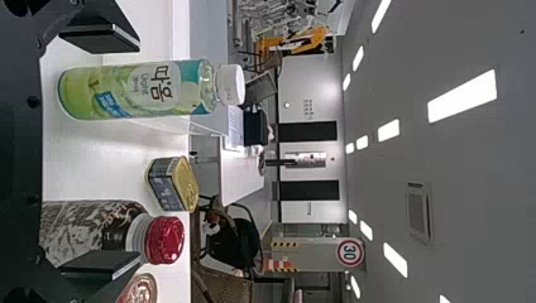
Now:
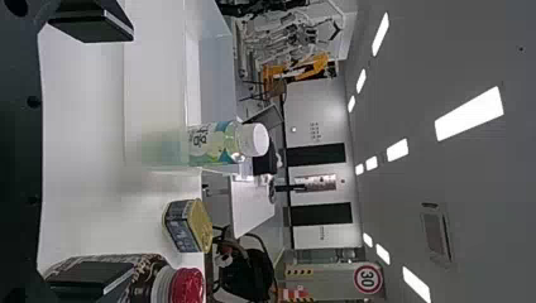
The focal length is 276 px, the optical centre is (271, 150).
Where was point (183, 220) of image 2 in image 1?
[168, 177]
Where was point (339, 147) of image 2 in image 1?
[331, 125]
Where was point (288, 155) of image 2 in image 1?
[280, 131]
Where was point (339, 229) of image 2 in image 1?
[326, 205]
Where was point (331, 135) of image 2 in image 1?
[324, 113]
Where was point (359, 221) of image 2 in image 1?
[346, 199]
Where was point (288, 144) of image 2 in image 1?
[281, 119]
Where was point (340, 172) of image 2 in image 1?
[331, 150]
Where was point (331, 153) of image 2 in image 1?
[323, 130]
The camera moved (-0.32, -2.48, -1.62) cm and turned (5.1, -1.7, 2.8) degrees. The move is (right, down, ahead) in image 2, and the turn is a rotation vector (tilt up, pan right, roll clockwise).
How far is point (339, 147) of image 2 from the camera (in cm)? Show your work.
Match in image 1: (331, 125)
Lens distortion: small
With the camera's turn undone = (331, 125) rotated by (-5.1, 1.7, -2.8) degrees = (339, 146)
Shift in y = 146 − 147 = -1 px, too small to triangulate
Depth ≈ 719.3 cm
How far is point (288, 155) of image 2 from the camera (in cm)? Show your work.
Match in image 1: (280, 131)
Lens distortion: small
With the camera's turn undone = (280, 131) rotated by (-5.1, 1.7, -2.8) degrees = (288, 155)
Shift in x = 288 − 288 = 0 px, too small to triangulate
Depth ≈ 713.7 cm
